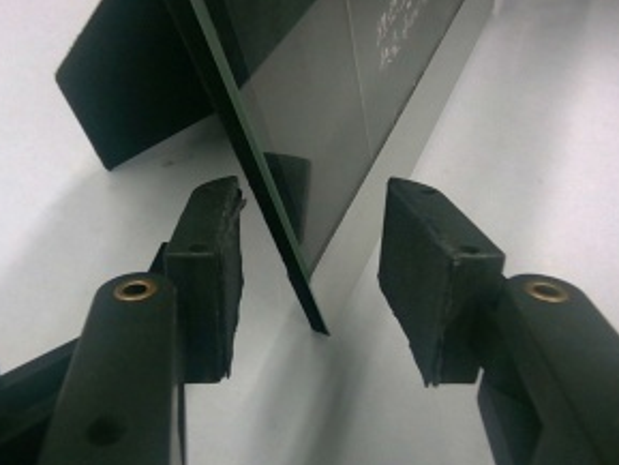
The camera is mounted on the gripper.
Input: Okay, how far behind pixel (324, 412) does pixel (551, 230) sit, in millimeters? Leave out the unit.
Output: 29
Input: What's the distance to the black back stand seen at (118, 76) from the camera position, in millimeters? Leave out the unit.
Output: 142
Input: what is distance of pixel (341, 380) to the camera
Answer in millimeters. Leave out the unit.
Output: 122
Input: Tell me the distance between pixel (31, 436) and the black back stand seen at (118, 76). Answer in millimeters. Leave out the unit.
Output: 115
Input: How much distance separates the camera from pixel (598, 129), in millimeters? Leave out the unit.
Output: 168
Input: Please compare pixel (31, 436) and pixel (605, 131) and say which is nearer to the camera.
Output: pixel (31, 436)
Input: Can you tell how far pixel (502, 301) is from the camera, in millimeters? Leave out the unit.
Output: 77
